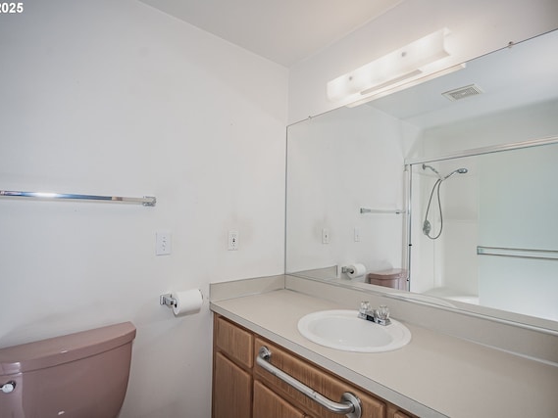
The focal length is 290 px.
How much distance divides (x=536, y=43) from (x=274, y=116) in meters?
1.37

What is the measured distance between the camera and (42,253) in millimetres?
1209

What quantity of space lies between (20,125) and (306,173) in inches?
56.6

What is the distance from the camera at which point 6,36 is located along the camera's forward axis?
1.16 meters

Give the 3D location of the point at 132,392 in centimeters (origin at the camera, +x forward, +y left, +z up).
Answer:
(139, 69, -87)

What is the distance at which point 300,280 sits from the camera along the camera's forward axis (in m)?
1.88

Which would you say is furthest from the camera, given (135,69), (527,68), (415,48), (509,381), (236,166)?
(236,166)

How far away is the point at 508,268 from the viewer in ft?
3.58

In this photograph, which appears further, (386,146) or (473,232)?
(386,146)

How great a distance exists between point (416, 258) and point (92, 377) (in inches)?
58.0

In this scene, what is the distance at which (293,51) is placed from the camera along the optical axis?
183 centimetres

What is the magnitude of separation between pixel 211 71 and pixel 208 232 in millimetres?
933

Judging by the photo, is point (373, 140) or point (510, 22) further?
point (373, 140)

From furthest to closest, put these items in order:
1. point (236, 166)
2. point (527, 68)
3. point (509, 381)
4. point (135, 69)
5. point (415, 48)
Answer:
point (236, 166)
point (135, 69)
point (415, 48)
point (527, 68)
point (509, 381)

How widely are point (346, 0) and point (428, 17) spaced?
39cm

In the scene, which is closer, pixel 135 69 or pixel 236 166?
pixel 135 69

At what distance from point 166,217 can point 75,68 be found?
76cm

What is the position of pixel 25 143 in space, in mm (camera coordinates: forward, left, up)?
(1188, 1009, 262)

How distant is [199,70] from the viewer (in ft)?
5.36

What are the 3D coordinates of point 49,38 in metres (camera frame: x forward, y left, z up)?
(1.24, 0.95, 0.71)

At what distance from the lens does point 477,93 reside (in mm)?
1172

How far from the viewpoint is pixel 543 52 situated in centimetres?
98

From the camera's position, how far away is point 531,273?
3.37 ft
